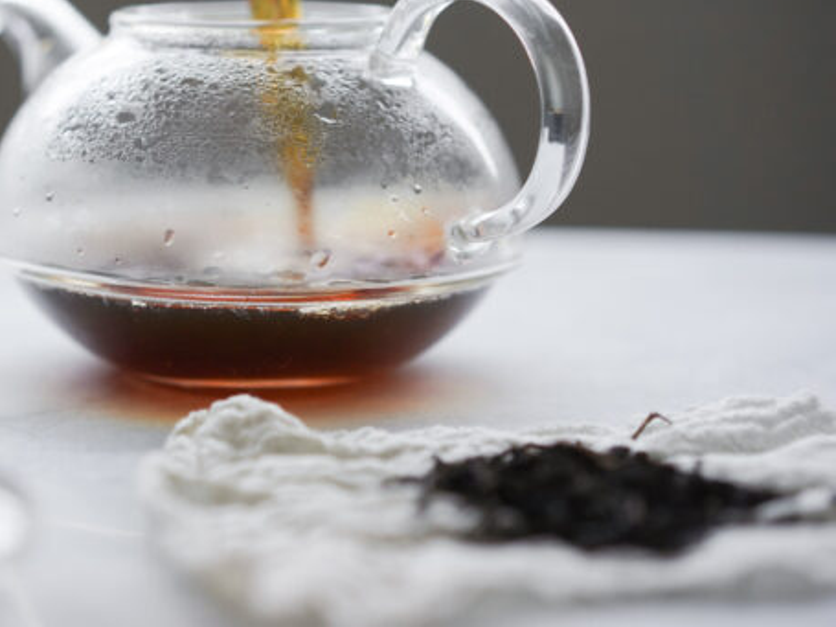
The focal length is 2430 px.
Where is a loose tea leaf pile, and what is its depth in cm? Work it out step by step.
Pixel: (588, 499)
Endpoints: (397, 480), (779, 495)
Apparent span = √((779 − 397)² + (495 − 480)²) = 382 px
Real span ≈ 8.7 cm
Distance from the camera = focal length × real span / apparent span = 2430 × 8.7 / 382 = 55.3 cm
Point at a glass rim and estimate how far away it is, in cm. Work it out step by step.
Pixel: (247, 26)
Endpoints: (111, 19), (383, 22)
Apparent span = √((383 − 111)² + (22 − 19)²) = 272 px
Real span ≈ 7.7 cm
Distance from the camera = focal length × real span / apparent span = 2430 × 7.7 / 272 = 68.8 cm
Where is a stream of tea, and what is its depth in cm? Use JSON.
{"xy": [276, 8], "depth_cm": 71.1}
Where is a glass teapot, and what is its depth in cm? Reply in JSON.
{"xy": [269, 175], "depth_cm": 65.6}
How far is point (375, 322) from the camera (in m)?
0.66
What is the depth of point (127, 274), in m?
0.65
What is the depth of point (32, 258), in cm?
68.0
